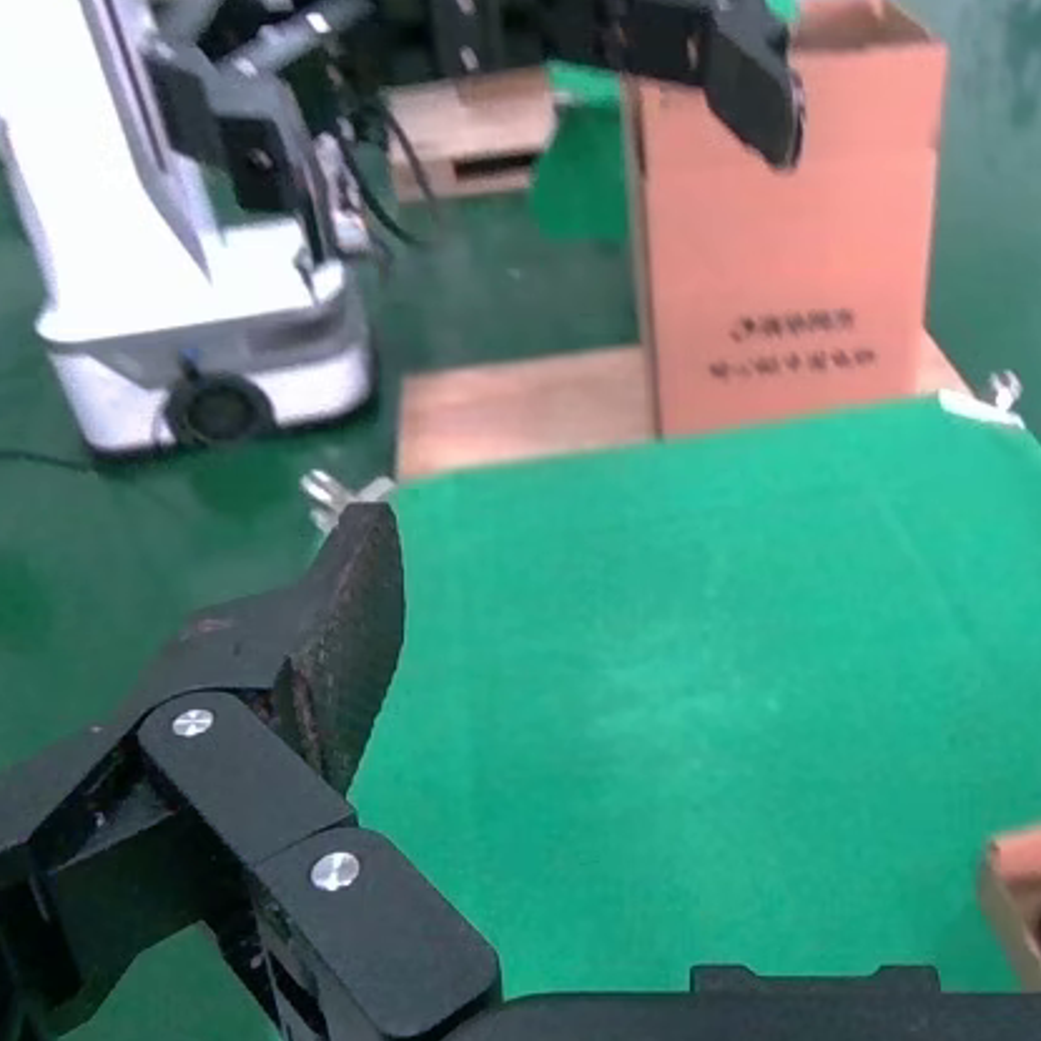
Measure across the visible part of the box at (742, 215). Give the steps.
Physical span ≈ 38.9 cm
Opposite edges: (632, 226), (934, 197)
Span in the image = √((934 - 632)² + (226 - 197)²) = 303 px
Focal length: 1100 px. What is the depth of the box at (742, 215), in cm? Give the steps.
Depth = focal length × physical span / span in the image = 1100 × 38.9 / 303 = 141.2 cm
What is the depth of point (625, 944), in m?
0.560
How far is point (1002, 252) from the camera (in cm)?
240.3
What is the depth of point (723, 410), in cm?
155.1
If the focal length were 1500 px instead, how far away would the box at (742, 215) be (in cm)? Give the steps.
Depth = focal length × physical span / span in the image = 1500 × 38.9 / 303 = 192.6 cm
